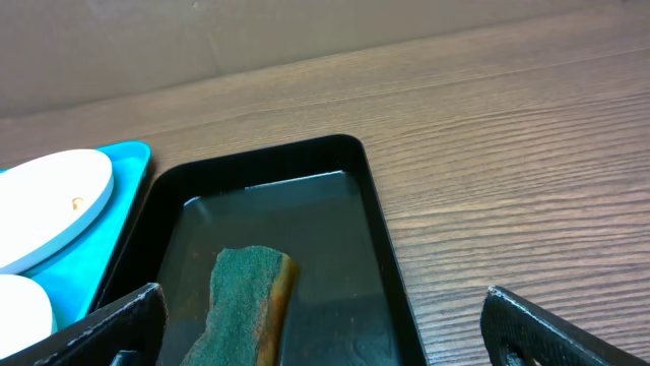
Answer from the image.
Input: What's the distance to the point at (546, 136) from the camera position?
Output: Close to 312 mm.
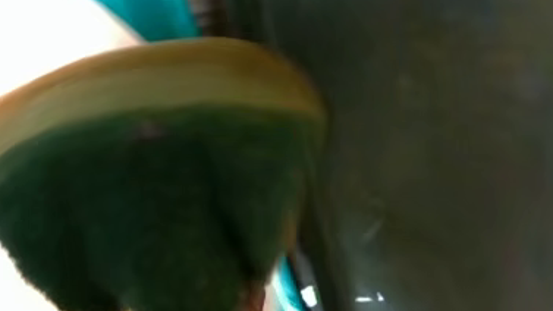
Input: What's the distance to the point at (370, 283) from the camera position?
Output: Close to 140 mm.
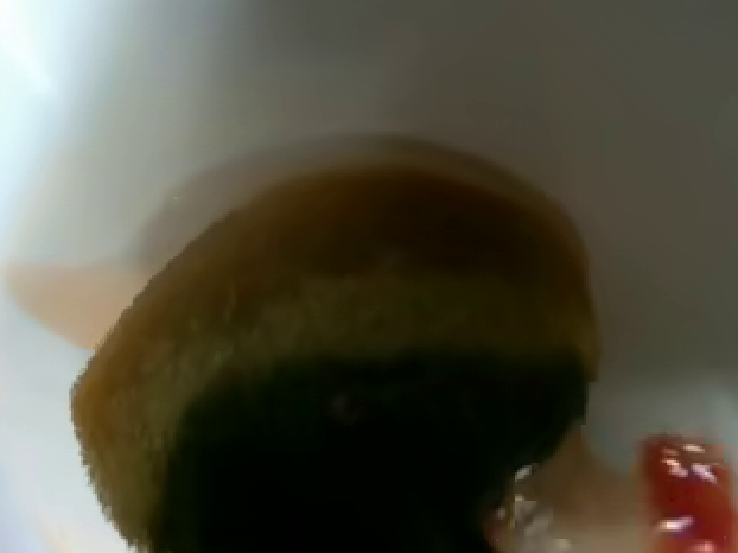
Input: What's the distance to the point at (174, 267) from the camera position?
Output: Close to 92 mm.
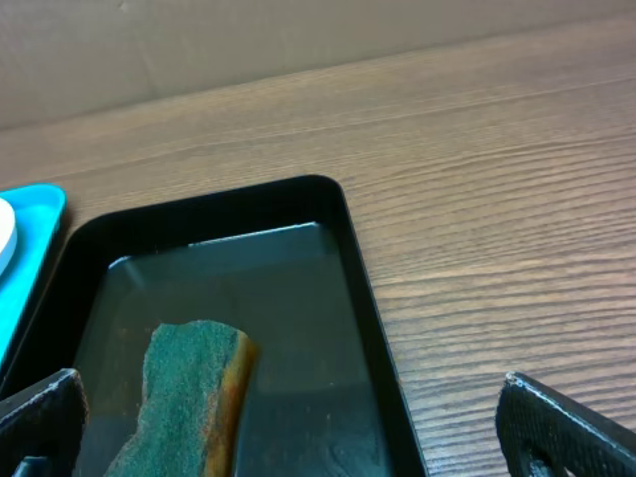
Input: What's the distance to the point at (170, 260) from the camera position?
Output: Close to 306 mm.
